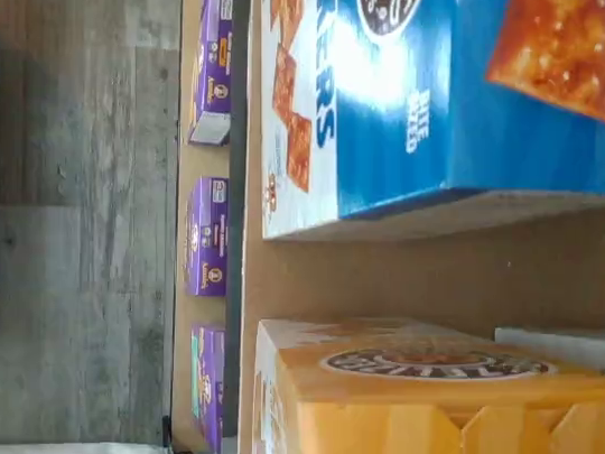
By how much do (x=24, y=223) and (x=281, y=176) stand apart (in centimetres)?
80.7

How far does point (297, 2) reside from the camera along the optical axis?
263 mm

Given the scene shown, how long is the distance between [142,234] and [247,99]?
0.698 m

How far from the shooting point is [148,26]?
1060 mm

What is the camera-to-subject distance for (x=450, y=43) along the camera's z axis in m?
0.138

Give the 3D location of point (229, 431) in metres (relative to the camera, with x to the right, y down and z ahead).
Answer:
(-0.041, 0.113, 0.370)

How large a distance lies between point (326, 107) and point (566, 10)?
9.8 cm

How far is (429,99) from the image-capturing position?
146mm

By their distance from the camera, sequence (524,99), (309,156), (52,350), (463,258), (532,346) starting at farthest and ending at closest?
(52,350)
(463,258)
(532,346)
(309,156)
(524,99)

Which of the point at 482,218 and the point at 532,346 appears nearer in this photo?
the point at 482,218

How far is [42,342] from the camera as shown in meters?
0.985

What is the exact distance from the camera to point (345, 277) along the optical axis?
348 mm

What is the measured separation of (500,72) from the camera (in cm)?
13.5

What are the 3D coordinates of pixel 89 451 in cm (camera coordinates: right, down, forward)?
(-30.2, 31.7, 95.3)

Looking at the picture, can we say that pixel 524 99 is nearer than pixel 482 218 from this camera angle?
Yes

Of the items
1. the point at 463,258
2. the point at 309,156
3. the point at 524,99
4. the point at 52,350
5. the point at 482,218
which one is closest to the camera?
the point at 524,99

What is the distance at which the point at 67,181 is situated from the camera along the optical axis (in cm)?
101.2

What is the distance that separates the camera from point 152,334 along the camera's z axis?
1.023 meters

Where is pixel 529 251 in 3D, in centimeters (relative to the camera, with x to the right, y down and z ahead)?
(12.6, 1.4, 37.5)

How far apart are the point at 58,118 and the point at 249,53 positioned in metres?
0.751

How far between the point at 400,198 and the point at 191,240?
0.712 metres

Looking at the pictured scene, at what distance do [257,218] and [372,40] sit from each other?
0.167m

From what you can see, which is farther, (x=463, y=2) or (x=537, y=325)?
(x=537, y=325)
